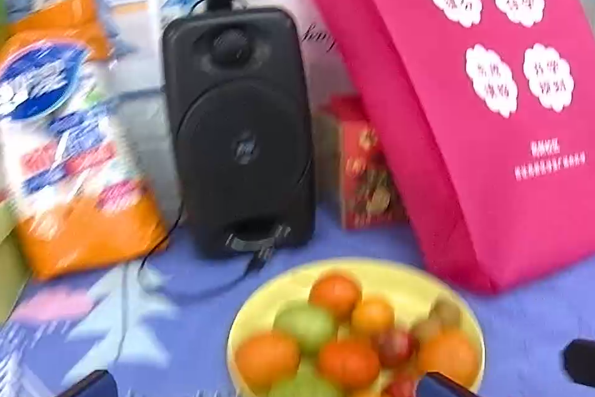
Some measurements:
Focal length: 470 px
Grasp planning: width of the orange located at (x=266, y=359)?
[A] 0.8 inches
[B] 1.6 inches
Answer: B
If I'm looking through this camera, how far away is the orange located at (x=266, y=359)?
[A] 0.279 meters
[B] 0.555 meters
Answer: A
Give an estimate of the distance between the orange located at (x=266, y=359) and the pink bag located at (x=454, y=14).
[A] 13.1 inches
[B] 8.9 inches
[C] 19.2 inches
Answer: A
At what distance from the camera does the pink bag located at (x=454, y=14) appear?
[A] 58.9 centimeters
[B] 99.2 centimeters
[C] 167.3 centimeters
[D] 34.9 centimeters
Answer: D
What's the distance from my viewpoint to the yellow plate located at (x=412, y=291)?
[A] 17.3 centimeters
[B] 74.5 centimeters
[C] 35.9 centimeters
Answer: C
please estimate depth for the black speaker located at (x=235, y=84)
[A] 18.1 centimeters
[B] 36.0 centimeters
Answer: B
